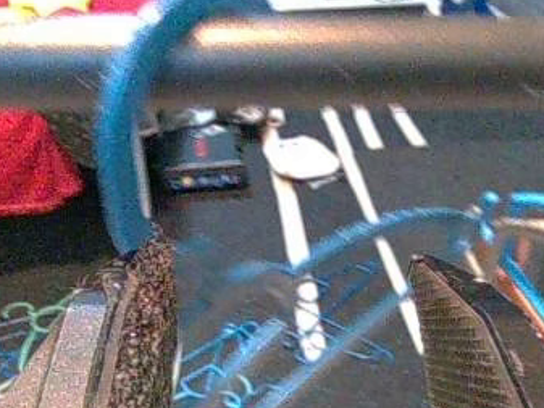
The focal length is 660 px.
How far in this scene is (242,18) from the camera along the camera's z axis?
13.9cm

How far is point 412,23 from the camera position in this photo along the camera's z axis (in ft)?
0.498

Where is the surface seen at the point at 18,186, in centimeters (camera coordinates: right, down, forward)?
(-48.4, -3.3, 120.9)

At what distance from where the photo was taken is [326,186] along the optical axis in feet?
5.306

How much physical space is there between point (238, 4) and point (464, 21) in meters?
0.055

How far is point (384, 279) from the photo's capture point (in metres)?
1.333

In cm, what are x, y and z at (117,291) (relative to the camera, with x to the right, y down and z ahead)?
(-2.1, 1.2, 8.8)

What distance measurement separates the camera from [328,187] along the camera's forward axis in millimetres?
1610

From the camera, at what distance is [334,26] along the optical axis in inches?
5.69

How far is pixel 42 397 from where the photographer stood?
0.073 meters

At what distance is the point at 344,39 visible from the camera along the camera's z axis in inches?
5.66
